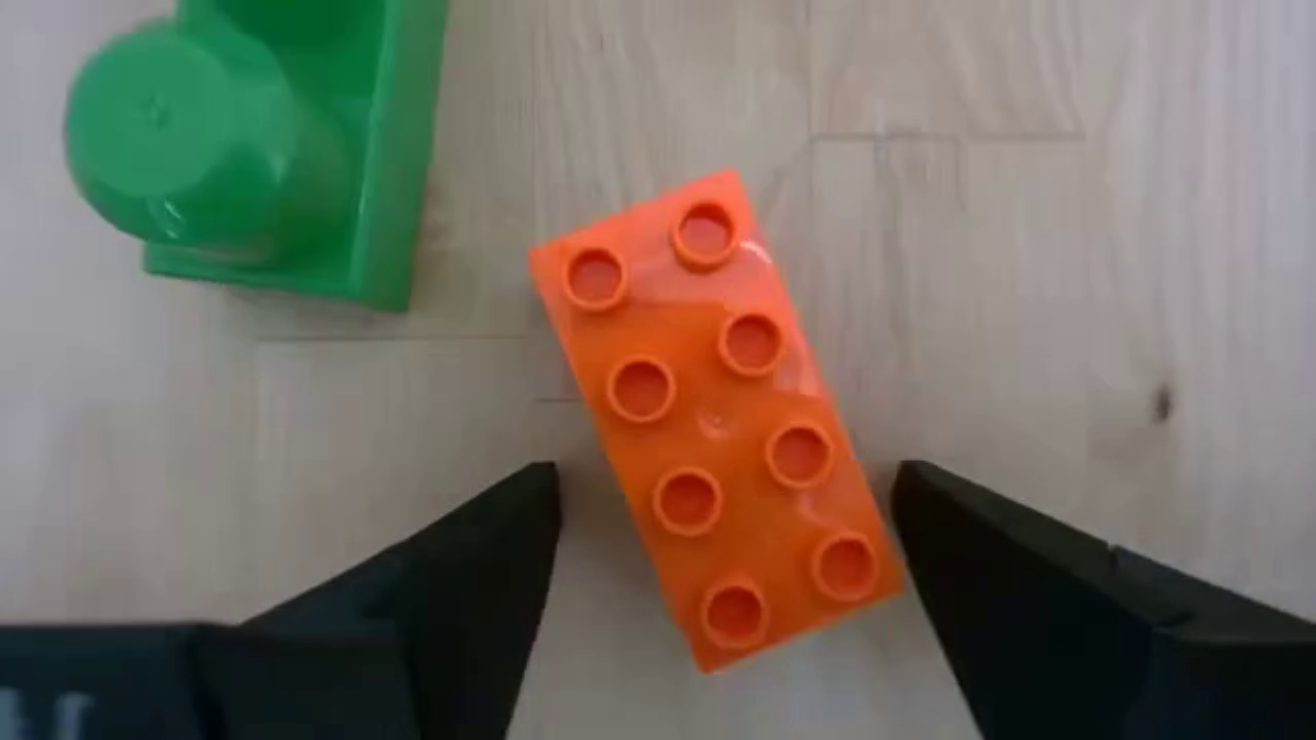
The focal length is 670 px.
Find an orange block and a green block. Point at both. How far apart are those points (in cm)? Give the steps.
Orange block: at (720, 473), depth: about 8.4 cm
Green block: at (266, 134), depth: about 7.6 cm
Difference across the image: about 6.6 cm
Depth difference = 8.4 - 7.6 = 0.8 cm
Straight-line distance = sqrt(difference across the image^2 + depth difference^2) = sqrt(6.6^2 + 0.8^2) = 6.6 cm
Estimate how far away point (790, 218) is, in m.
0.107
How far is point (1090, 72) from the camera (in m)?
0.109
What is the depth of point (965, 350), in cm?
10.7
